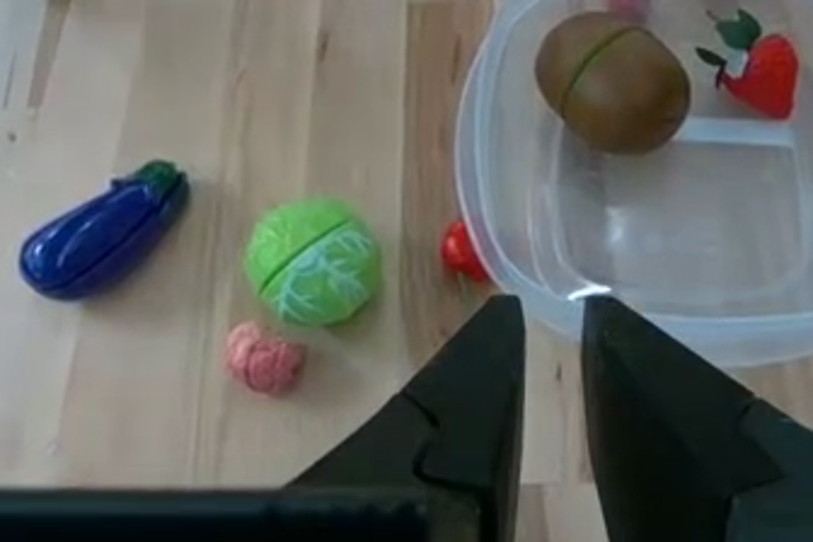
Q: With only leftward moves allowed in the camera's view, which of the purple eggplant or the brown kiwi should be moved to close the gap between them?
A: the brown kiwi
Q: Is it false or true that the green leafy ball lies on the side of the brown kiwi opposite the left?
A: false
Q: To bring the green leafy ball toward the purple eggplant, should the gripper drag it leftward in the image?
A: yes
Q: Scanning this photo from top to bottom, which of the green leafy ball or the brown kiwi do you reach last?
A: the green leafy ball
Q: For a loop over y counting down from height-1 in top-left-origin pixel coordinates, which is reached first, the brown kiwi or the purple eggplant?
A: the purple eggplant
